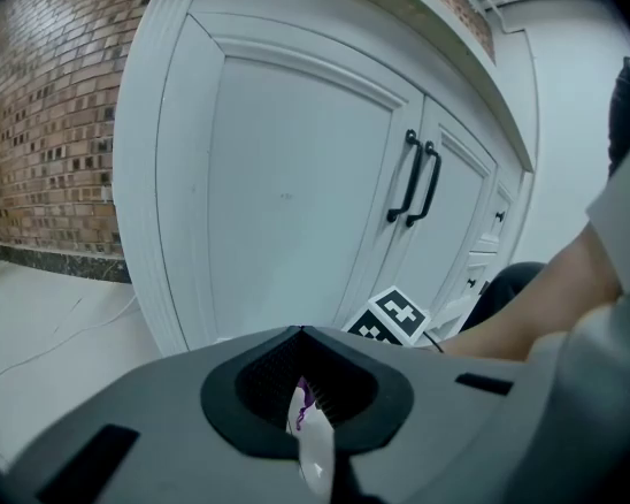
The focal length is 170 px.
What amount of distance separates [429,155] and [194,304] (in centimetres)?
36.7

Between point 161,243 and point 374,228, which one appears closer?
point 161,243

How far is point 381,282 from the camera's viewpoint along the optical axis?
27.5cm

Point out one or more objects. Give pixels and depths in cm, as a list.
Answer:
- cabinet door [276,197]: 16.7 cm

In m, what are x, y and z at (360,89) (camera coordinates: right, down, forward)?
(0.052, -0.171, 0.139)

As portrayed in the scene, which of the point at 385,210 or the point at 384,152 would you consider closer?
the point at 384,152

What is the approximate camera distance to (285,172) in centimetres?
15.8

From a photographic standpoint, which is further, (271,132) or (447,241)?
(447,241)

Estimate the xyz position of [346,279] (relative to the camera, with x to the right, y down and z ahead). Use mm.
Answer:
(46, 39, 249)

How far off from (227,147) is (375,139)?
159 mm

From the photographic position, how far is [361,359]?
0.07 m

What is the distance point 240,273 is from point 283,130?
160 millimetres

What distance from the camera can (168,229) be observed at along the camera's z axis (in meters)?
0.14

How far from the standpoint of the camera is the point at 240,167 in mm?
141

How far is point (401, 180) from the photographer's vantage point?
0.20 meters

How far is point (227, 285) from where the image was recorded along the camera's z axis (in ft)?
0.63

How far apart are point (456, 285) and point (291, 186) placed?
1.608 feet

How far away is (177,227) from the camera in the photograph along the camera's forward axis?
0.453 feet
